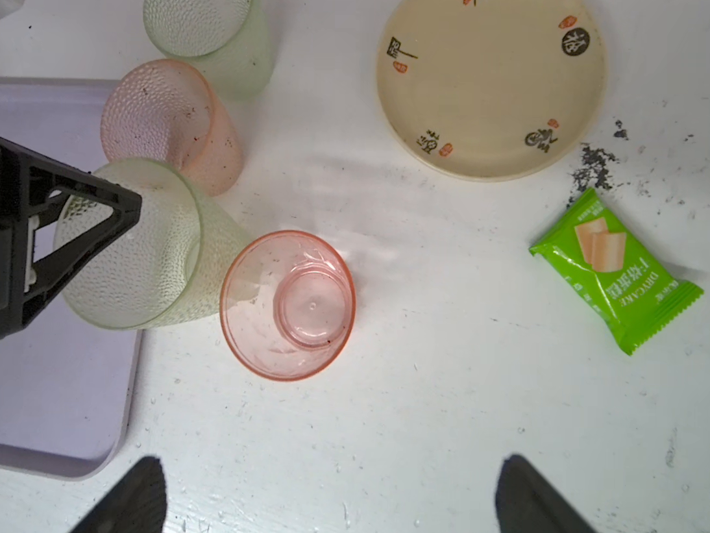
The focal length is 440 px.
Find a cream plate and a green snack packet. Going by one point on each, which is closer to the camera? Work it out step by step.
Cream plate: at (492, 62), depth: about 31.1 cm
Green snack packet: at (622, 281), depth: about 25.9 cm
Comparison: 25.9 < 31.1
Closer: green snack packet
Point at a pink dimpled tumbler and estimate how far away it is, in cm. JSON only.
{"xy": [163, 116], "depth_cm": 28.9}
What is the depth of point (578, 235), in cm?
26.9
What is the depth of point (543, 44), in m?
0.305
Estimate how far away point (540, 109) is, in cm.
29.8
